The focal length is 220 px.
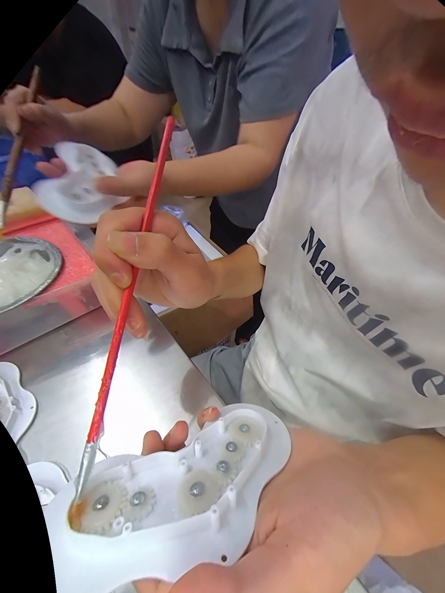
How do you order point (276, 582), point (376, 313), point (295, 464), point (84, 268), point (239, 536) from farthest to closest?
1. point (84, 268)
2. point (376, 313)
3. point (295, 464)
4. point (239, 536)
5. point (276, 582)

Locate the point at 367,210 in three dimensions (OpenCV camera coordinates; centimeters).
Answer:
(12.8, -7.6, 19.2)

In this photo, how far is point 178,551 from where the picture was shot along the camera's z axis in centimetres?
10.2

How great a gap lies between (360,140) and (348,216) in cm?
6.3

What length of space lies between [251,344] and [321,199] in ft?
1.107

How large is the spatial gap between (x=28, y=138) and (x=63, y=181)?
0.223 meters

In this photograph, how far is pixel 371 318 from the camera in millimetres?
215

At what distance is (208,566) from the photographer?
0.301ft

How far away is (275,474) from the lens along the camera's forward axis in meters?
0.135

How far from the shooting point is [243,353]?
0.470 metres

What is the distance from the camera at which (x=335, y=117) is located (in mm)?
202

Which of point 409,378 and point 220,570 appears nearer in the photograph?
point 220,570

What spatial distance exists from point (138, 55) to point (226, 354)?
69.4cm

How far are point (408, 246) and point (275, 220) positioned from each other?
15.6cm

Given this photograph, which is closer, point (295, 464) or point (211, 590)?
point (211, 590)

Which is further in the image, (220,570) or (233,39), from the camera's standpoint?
(233,39)

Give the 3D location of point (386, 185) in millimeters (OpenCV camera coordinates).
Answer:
(131, -89, 173)

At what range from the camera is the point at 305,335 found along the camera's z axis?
1.104 feet

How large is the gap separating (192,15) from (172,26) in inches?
1.82

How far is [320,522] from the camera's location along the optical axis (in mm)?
95

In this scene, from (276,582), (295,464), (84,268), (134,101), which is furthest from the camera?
(134,101)

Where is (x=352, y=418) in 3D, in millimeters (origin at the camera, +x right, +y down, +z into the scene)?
(177, 166, 295)

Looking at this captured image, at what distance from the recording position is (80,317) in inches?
13.18
